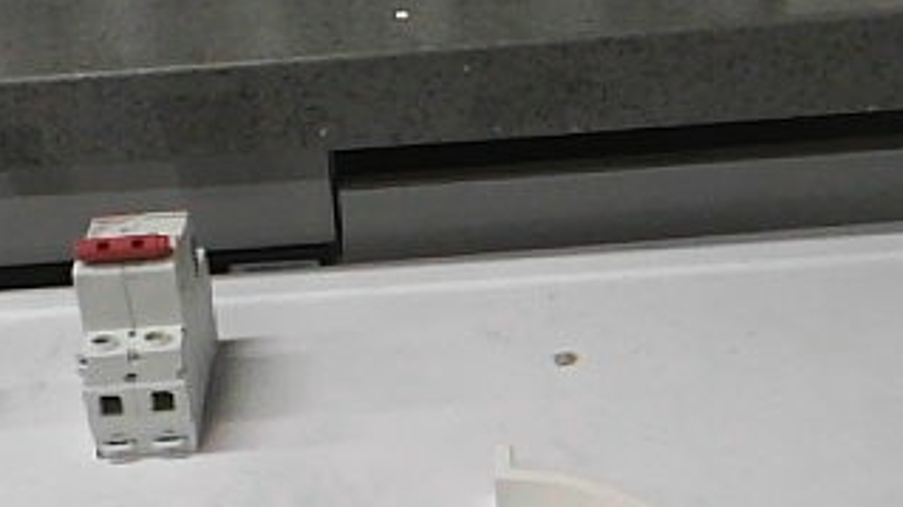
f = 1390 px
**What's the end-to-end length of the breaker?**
Best guess, 0.083 meters.

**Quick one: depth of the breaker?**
It's 0.463 meters away.

